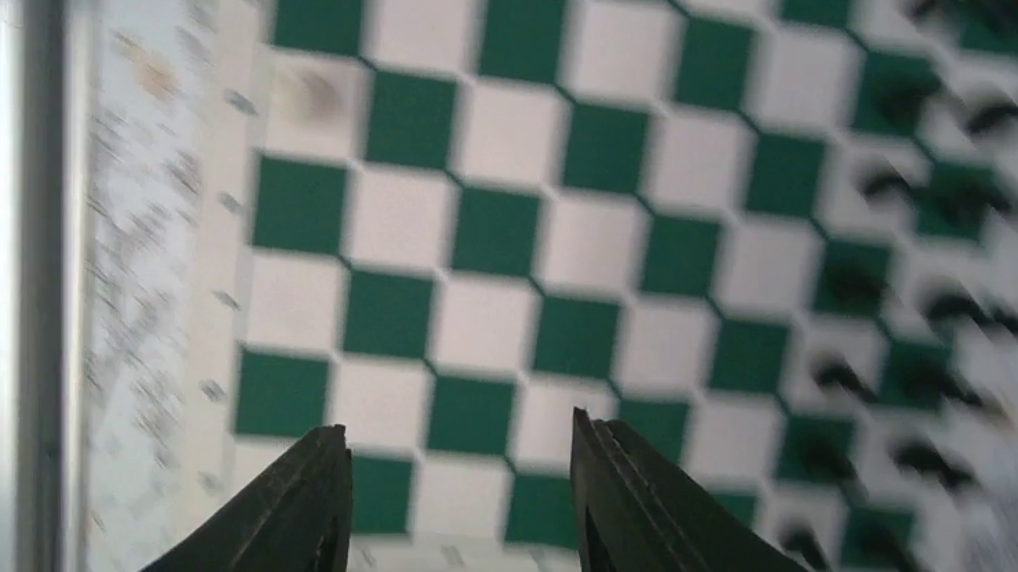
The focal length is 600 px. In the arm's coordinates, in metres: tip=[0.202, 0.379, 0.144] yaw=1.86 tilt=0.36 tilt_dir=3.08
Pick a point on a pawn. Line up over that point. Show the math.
Pawn: at (799, 540)
Going straight down, the gripper lands at: (435, 297)
Error right in the image ~ 0.155 m
Error up in the image ~ -0.112 m
Image right, in the arm's axes = (cos(yaw), sin(yaw)) = (cos(1.86), sin(1.86)) = (-0.285, 0.958)
Image up, in the arm's axes = (-sin(yaw), cos(yaw)) = (-0.958, -0.285)
Move = error right * image right + error up * image up = 0.155 * (-0.285, 0.958) + (-0.112) * (-0.958, -0.285) = (0.063, 0.180) m
Goal = tip + move = (0.202, 0.379) + (0.063, 0.180) = (0.265, 0.559) m
Distance to move = sqrt(0.063**2 + 0.180**2) = 0.191 m
Lined up before the move (within 0.02 m)? 0.191 >= 0.02, so no
